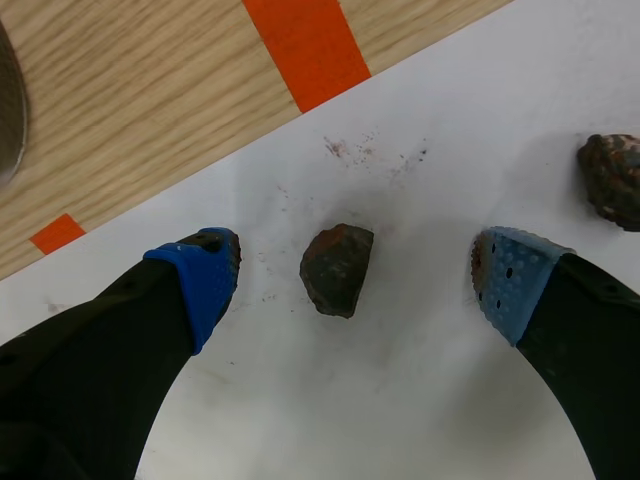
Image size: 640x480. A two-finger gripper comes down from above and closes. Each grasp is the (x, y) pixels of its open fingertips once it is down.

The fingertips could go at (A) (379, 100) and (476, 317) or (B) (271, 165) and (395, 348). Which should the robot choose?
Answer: B

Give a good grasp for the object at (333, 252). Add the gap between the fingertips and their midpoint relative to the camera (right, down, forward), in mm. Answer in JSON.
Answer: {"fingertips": [[267, 245], [399, 279]], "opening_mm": 41, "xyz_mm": [3, 5, 118]}

